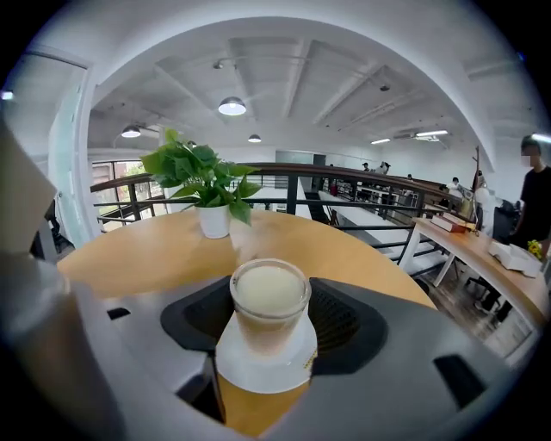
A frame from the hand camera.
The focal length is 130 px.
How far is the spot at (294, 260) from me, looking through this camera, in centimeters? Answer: approximately 27.8 cm
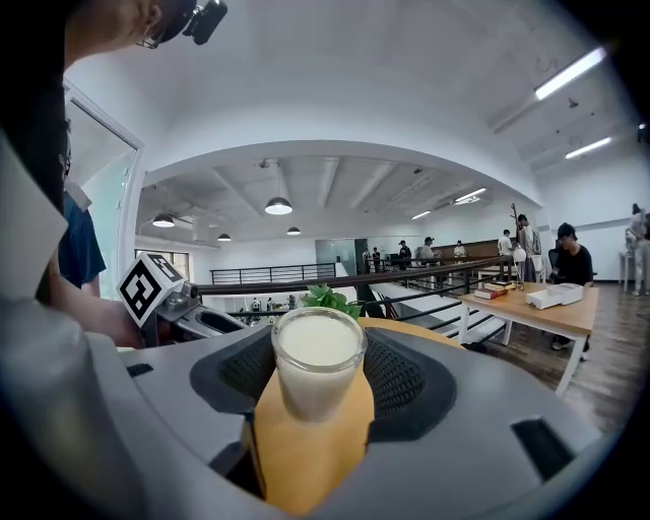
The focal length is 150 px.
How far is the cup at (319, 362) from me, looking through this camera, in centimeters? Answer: approximately 7.3 cm
